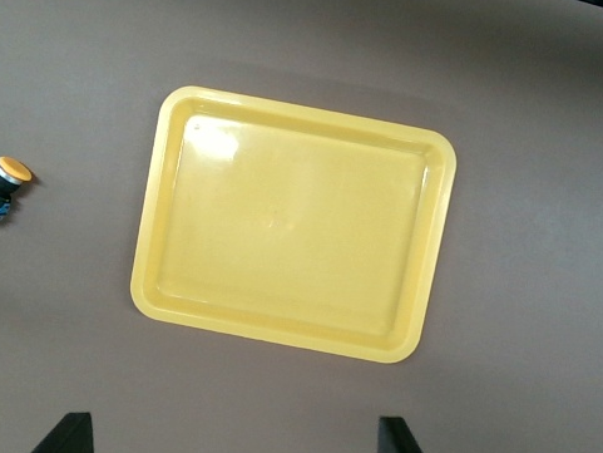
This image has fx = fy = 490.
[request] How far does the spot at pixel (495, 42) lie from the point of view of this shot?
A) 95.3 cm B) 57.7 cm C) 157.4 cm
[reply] B) 57.7 cm
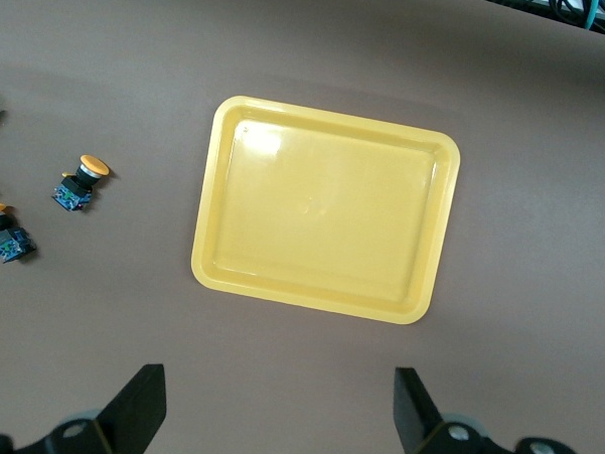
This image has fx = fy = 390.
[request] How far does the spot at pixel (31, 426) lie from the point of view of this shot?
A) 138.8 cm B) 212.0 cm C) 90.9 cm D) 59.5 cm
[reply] D) 59.5 cm
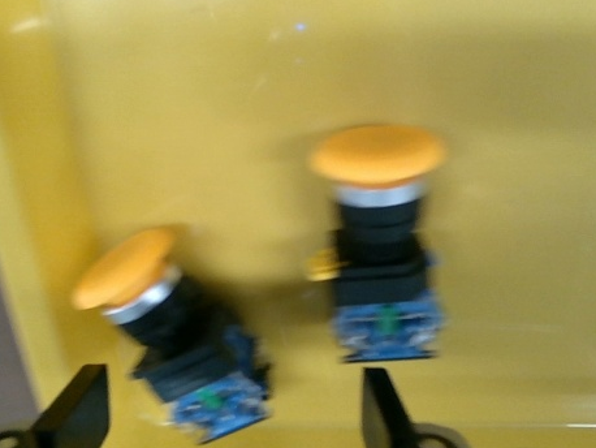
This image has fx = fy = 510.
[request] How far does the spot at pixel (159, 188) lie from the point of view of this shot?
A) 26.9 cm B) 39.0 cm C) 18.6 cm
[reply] C) 18.6 cm
